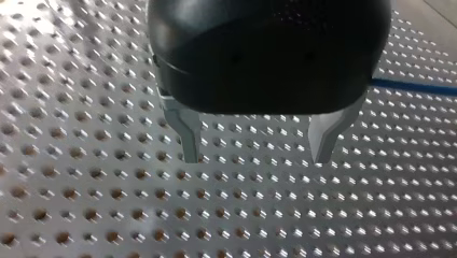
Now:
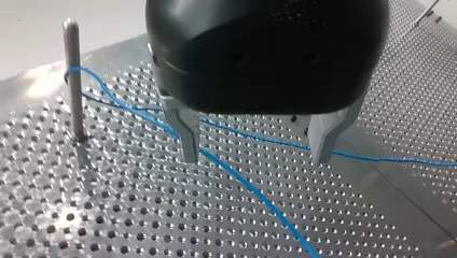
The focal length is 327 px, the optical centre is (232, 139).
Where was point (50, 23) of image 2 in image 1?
out of view
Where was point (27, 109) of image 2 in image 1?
out of view
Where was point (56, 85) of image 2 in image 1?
out of view
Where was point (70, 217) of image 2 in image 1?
out of view
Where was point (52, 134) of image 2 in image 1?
out of view
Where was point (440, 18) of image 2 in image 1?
out of view
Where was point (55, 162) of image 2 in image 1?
out of view
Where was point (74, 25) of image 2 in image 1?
out of view
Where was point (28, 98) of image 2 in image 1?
out of view
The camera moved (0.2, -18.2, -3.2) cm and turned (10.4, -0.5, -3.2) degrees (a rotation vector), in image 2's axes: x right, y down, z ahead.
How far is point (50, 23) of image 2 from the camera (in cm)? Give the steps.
Same point in image 1: out of view, so can't triangulate
Depth by eye ~ 47.0 cm
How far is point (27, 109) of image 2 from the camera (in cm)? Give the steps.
Same point in image 1: out of view, so can't triangulate
Depth by eye ~ 38.3 cm
